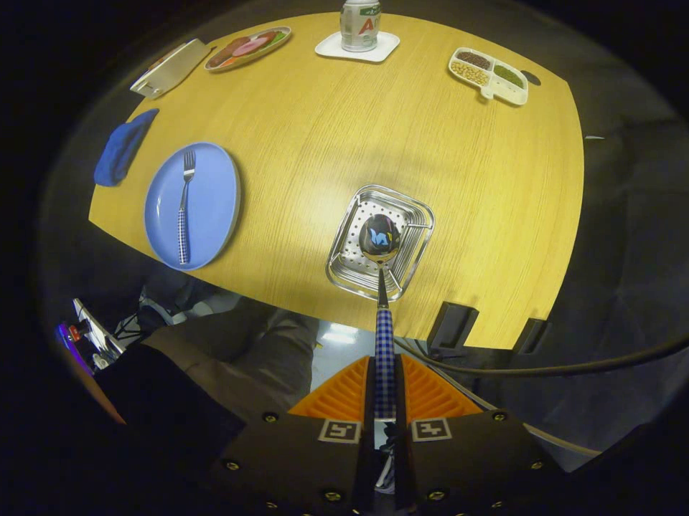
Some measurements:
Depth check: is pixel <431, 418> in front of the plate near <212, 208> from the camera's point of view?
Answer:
yep
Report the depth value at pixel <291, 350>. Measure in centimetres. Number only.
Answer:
49.1
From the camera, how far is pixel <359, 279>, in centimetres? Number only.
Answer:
25.5
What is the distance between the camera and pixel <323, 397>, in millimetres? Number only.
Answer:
92
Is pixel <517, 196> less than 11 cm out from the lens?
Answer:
nope
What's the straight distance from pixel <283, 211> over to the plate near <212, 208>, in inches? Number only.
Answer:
4.3
